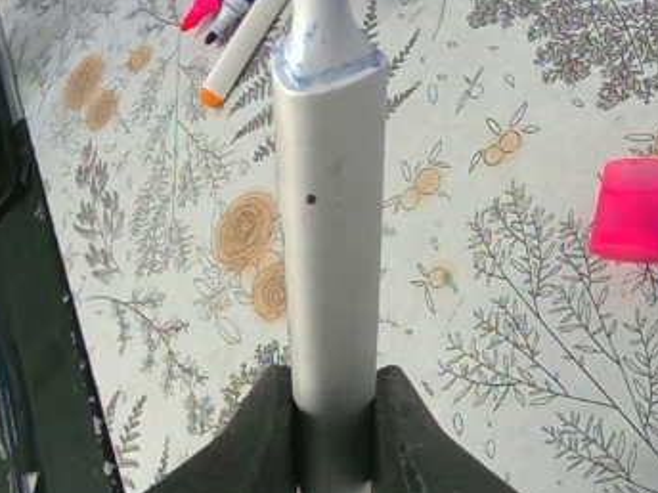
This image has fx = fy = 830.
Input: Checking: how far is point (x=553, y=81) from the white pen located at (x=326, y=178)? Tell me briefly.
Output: About 23.9 cm apart.
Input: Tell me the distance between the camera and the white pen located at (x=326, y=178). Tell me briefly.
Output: Estimated at 9.8 cm.
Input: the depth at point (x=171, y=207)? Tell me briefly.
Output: Approximately 43.2 cm.
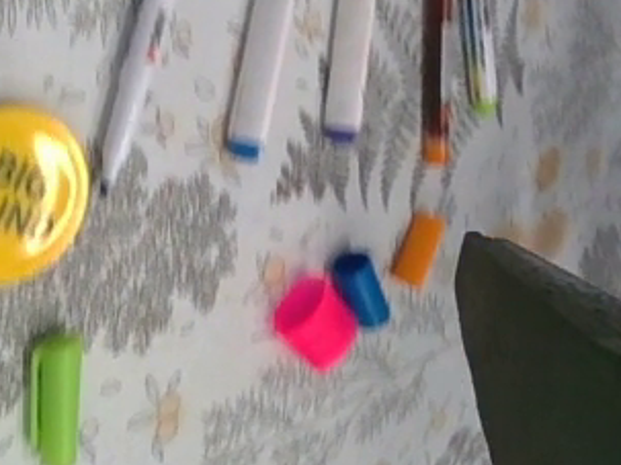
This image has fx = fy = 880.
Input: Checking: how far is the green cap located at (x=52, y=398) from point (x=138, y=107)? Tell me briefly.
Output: About 8.9 cm apart.
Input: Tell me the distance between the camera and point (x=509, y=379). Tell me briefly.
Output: Estimated at 13.0 cm.
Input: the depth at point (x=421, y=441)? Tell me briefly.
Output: Approximately 42.6 cm.
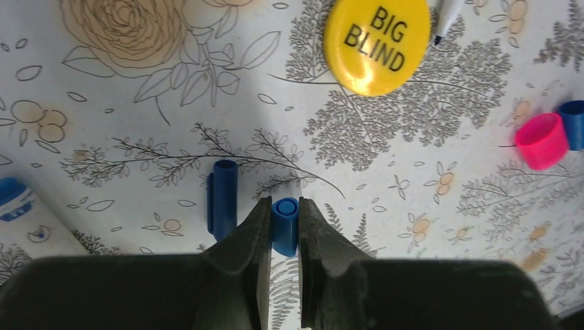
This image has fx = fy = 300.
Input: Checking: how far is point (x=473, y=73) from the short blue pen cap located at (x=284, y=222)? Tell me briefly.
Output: About 12.8 cm apart.
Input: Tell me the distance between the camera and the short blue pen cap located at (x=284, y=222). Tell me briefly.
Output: Estimated at 12.4 cm.
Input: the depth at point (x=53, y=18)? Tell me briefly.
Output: Approximately 9.8 cm.
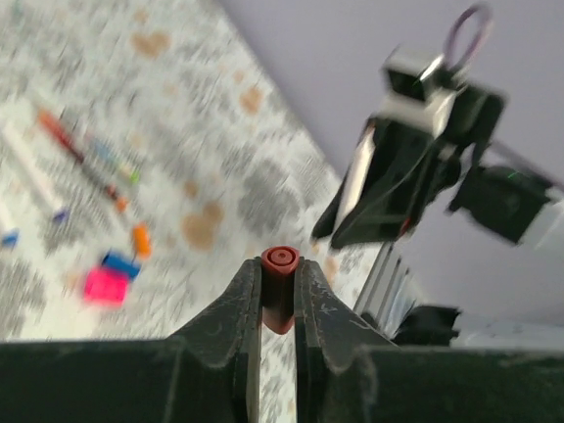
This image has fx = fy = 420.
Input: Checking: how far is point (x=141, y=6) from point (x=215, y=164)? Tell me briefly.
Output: About 25.2 cm apart.
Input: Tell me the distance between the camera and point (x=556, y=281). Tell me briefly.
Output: Estimated at 72.9 cm.
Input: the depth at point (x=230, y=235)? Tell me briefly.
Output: Approximately 51.3 cm.
